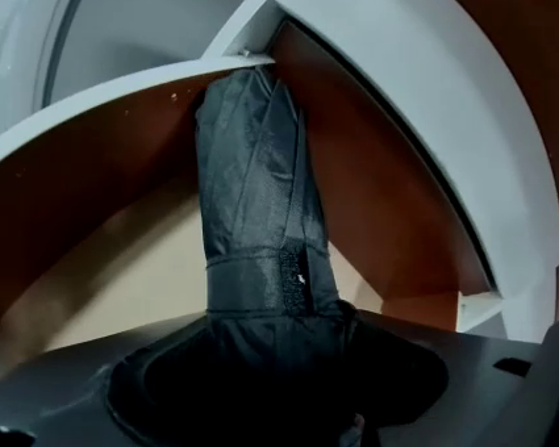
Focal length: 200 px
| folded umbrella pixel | <257, 195> |
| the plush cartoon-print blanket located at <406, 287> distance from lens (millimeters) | No plush cartoon-print blanket visible |
